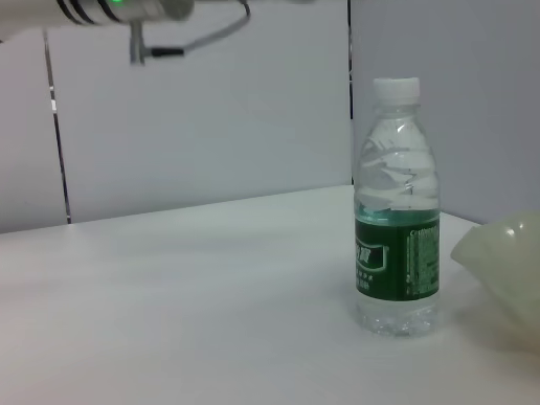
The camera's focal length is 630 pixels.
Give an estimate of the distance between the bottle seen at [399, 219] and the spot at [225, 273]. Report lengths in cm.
22.6 centimeters

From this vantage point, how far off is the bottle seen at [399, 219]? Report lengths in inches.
It's 16.3 inches away.

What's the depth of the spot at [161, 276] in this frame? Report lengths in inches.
23.5 inches, roughly.

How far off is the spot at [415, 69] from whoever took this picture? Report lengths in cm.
76.9 centimeters, roughly.

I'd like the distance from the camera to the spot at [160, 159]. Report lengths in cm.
The spot at [160, 159] sits about 84.0 centimeters away.

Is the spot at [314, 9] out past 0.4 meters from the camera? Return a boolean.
True

